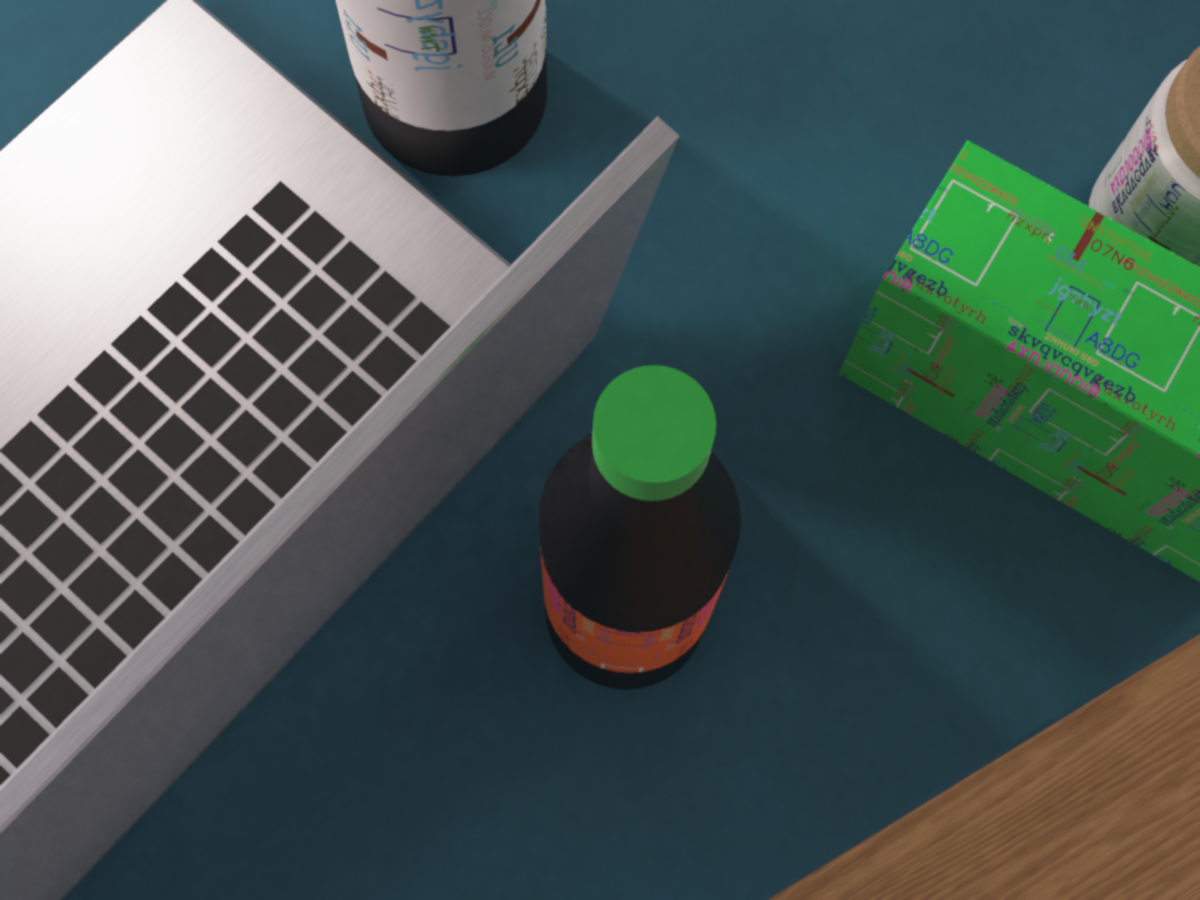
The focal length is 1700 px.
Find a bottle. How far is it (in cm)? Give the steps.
Pixel: (637, 532)
Edge pixels: (540, 534), (740, 520)
Span in pixels = √((740 − 540)² + (534 − 520)²) = 200 px
True span ≈ 5.8 cm
Depth = focal length × true span ÷ span in pixels = 1700 × 5.8 ÷ 200 = 49.3 cm
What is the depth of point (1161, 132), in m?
0.602
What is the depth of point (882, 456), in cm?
65.5
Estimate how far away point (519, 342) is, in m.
0.502
